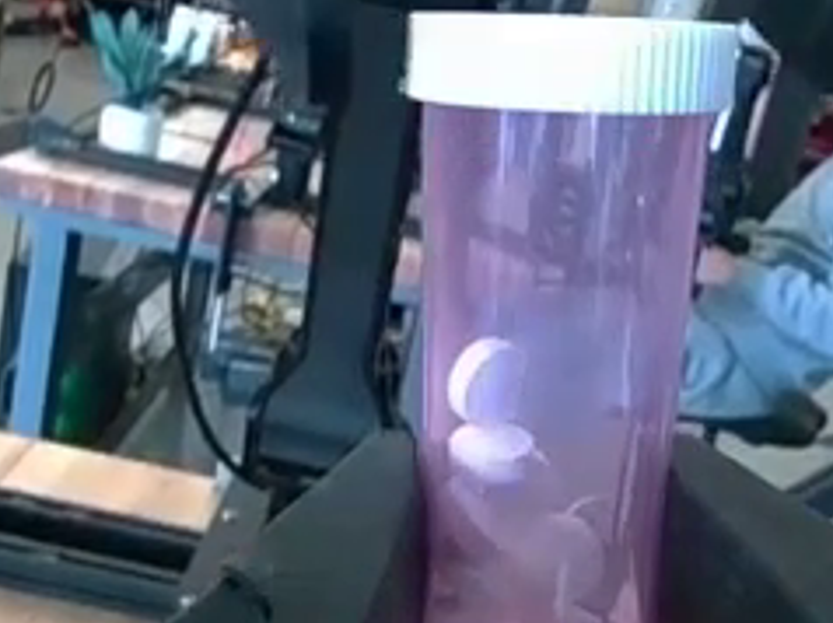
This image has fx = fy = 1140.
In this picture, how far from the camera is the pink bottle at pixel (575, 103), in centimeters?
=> 8.7 centimeters
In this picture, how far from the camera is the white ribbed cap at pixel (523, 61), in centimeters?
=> 8.6 centimeters
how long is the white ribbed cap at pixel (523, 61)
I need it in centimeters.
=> 2.6 centimeters
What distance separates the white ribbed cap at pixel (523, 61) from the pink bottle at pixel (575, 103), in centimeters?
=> 0.5 centimeters
